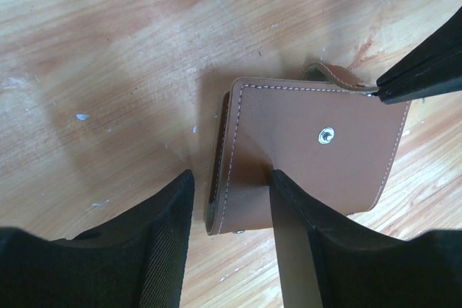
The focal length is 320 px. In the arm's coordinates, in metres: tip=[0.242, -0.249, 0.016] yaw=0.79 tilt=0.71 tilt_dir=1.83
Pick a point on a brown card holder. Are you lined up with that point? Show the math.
Brown card holder: pixel (309, 128)
Where the gripper would land if lowered straight down: (230, 174)
Gap right in the image ≈ 0.036 m
Gap up in the image ≈ 0.022 m
Image right, in the arm's axes = (cos(yaw), sin(yaw)) = (cos(0.79), sin(0.79)) = (0.704, 0.710)
Image up, in the arm's axes = (-sin(yaw), cos(yaw)) = (-0.710, 0.704)
Move = gap right × image right + gap up × image up = 0.036 × (0.704, 0.710) + 0.022 × (-0.710, 0.704) = (0.010, 0.041) m
Target = tip + move = (0.242, -0.249) + (0.010, 0.041) = (0.252, -0.208) m
Distance to move = √(0.010² + 0.041²) = 0.042 m
Lined up (within 0.02 m)? 0.042 ≥ 0.02, so no
